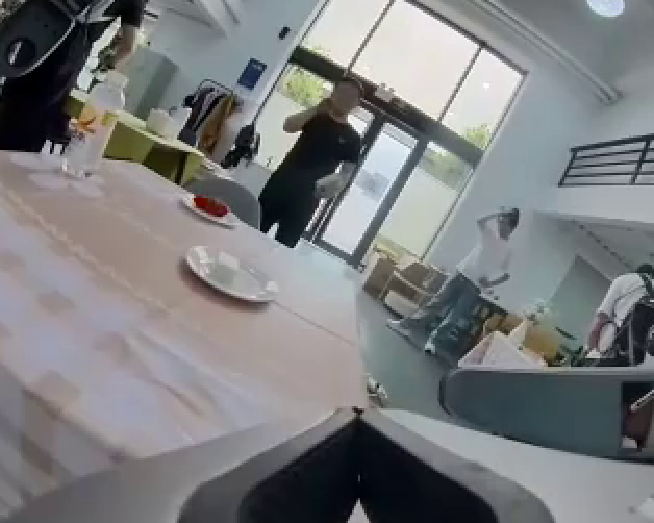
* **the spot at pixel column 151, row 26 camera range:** 13.2 feet
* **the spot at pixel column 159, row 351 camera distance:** 0.8 feet
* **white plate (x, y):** column 232, row 276
